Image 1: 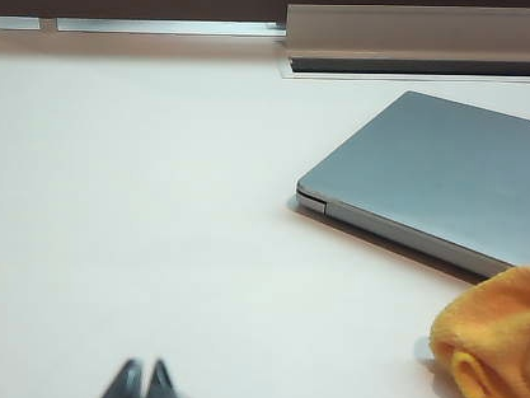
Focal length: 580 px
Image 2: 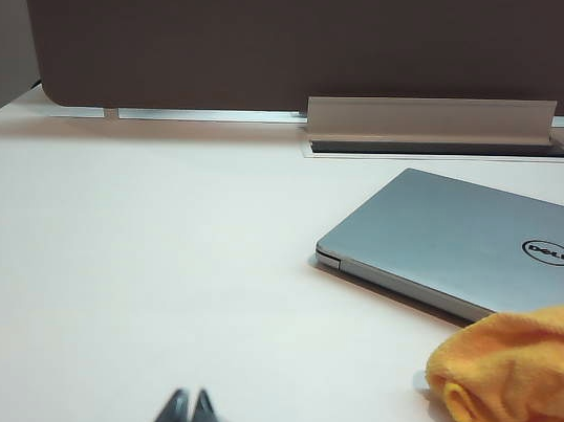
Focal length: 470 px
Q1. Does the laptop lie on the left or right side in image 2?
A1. right

